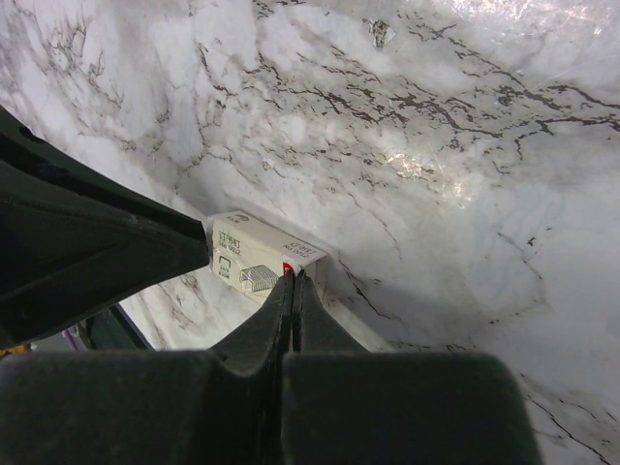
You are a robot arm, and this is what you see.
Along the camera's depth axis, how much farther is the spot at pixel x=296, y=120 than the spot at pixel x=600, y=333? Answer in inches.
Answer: 1.9 in.
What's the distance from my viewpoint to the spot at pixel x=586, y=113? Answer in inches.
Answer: 3.3 in.
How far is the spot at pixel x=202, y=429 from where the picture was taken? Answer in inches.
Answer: 1.5 in.
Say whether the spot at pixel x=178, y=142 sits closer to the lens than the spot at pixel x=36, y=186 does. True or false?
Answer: False.
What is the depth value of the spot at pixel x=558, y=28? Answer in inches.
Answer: 3.3 in.
